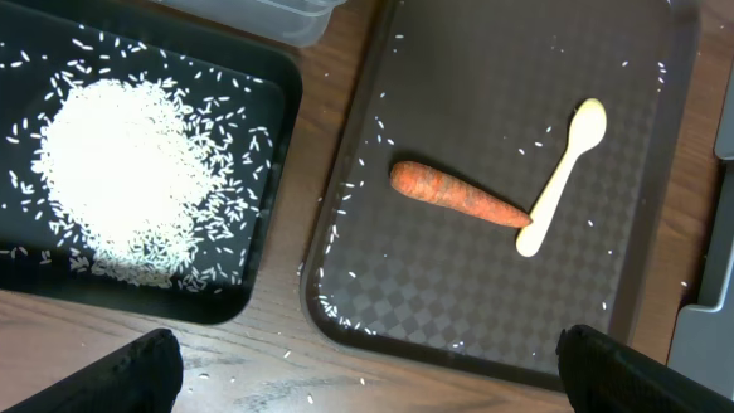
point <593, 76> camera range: 37.4 cm.
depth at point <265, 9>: 26.4 cm.
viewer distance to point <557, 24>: 36.7 cm.
